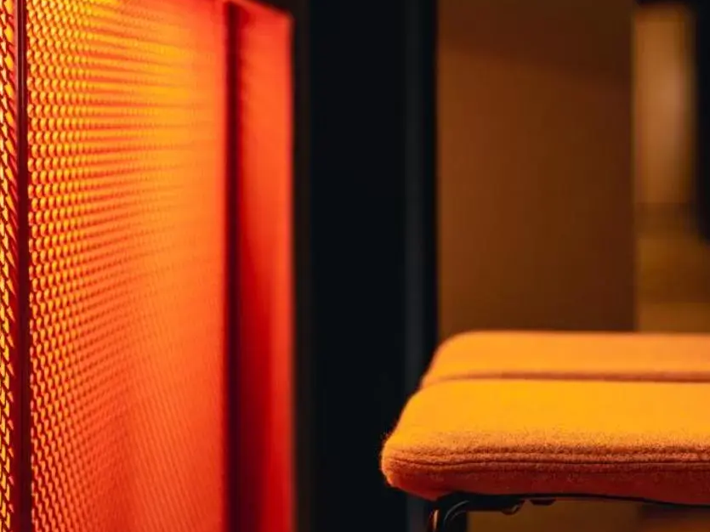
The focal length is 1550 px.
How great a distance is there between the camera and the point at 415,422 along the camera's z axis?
1.09m

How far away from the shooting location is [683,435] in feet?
3.30

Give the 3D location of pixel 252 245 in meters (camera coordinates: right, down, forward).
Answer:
(-0.10, -0.02, 1.60)

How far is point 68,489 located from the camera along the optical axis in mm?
1050

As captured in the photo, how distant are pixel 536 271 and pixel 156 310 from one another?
785 mm

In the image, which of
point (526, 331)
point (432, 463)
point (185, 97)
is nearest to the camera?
point (432, 463)

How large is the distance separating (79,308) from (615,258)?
102cm

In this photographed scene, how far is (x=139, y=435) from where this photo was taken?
1228mm

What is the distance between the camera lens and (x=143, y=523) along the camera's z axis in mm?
1235

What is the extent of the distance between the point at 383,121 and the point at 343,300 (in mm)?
352

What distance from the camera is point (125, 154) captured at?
118cm

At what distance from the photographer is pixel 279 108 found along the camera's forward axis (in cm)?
163

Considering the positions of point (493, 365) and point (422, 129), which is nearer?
point (493, 365)

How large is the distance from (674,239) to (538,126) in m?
13.4

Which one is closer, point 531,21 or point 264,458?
point 264,458

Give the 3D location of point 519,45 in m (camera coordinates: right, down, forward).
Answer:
(0.21, -0.28, 1.98)

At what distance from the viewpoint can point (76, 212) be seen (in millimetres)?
1075

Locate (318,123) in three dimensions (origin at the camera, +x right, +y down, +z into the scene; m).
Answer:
(-0.07, -0.27, 2.99)

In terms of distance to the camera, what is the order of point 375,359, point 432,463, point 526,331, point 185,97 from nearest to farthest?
point 432,463 → point 185,97 → point 526,331 → point 375,359

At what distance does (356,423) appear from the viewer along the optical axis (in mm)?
2980

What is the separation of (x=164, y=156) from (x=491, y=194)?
0.75m

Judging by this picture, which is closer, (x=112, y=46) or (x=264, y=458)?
(x=112, y=46)

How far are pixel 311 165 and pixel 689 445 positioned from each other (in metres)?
2.06
